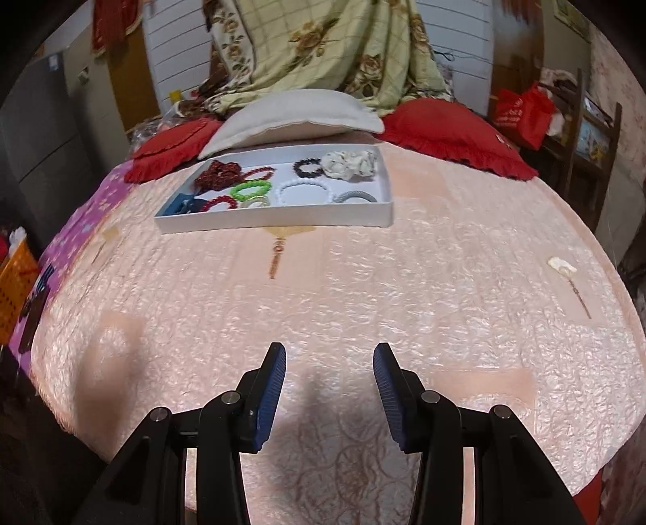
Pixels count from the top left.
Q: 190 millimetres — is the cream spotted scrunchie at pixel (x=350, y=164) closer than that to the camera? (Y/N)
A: N
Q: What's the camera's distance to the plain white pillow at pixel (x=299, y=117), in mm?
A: 429 millimetres
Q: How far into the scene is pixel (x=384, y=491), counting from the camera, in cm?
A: 11.9 centimetres
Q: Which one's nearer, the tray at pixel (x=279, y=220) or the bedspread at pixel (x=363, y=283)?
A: the bedspread
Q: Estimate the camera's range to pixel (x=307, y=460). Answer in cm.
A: 13.8 centimetres
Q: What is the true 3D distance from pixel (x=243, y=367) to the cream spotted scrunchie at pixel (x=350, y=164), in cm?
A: 29.5 centimetres
